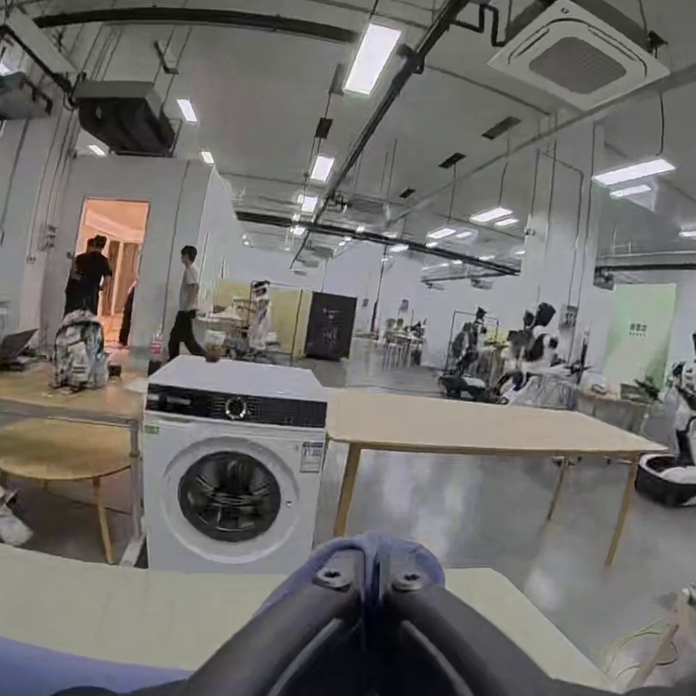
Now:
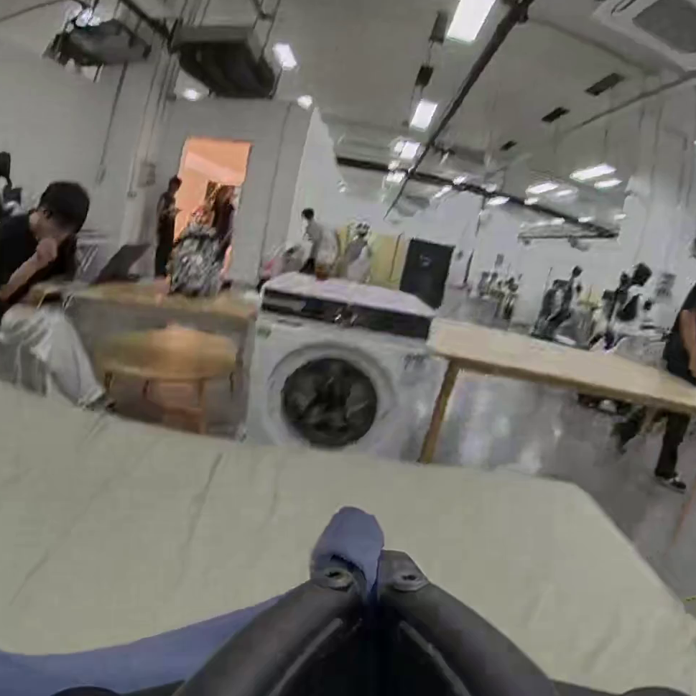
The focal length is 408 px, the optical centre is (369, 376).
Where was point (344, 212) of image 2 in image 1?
[248, 265]
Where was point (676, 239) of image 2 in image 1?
[576, 271]
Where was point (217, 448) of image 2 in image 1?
[111, 573]
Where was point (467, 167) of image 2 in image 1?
[367, 218]
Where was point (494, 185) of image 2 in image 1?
[395, 233]
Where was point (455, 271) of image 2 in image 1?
[360, 319]
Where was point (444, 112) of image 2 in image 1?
[343, 163]
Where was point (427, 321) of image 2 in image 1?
[322, 405]
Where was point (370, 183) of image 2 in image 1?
[273, 236]
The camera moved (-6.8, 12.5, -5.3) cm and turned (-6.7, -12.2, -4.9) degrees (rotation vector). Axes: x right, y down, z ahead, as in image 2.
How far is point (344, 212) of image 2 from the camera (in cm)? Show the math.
Same point in image 1: (248, 265)
Lens distortion: too large to triangulate
Estimated depth ≈ 764.9 cm
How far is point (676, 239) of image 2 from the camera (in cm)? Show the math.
Same point in image 1: (576, 271)
Lens distortion: too large to triangulate
Estimated depth ≈ 506.5 cm
